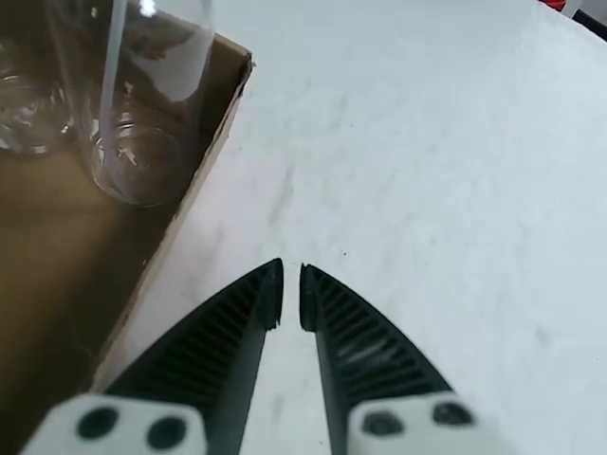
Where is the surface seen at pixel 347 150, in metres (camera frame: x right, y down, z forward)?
(0.018, -0.043, 0.235)

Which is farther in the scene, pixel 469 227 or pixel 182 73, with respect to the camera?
pixel 469 227

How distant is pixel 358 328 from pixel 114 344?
6.5cm

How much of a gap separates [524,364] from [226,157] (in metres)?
0.179

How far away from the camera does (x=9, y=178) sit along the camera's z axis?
16.6 cm

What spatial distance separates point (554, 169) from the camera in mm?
291

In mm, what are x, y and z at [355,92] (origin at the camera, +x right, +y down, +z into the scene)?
(25, -82, 258)

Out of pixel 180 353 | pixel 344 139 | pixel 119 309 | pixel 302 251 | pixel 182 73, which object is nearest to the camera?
pixel 180 353

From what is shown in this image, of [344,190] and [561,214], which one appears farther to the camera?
[561,214]

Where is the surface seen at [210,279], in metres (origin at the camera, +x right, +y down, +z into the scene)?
(-0.043, 0.021, 0.178)

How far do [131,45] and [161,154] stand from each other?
8.1 centimetres

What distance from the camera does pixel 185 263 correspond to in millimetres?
178

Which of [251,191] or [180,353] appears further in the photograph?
[251,191]

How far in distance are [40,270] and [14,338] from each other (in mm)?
25

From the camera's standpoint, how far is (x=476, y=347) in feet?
0.681

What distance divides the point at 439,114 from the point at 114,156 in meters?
0.196

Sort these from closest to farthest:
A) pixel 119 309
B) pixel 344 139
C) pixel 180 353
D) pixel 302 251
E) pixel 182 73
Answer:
pixel 180 353
pixel 182 73
pixel 119 309
pixel 302 251
pixel 344 139

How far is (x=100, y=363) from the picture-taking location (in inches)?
4.25

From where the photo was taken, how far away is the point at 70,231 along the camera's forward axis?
0.165m

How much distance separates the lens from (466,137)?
0.901 ft

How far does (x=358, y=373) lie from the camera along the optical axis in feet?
0.292

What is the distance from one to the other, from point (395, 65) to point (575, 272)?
170 millimetres

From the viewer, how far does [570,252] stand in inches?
10.25
